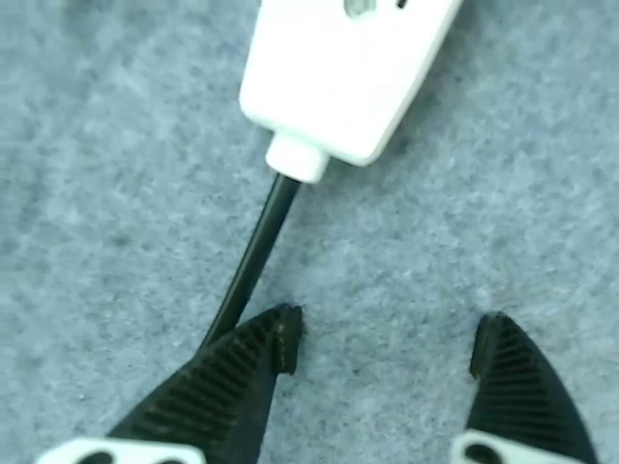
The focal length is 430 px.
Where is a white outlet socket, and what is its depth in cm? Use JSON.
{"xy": [343, 72], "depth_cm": 10.0}
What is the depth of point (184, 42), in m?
0.12
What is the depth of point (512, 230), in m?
0.14
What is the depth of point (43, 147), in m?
0.14
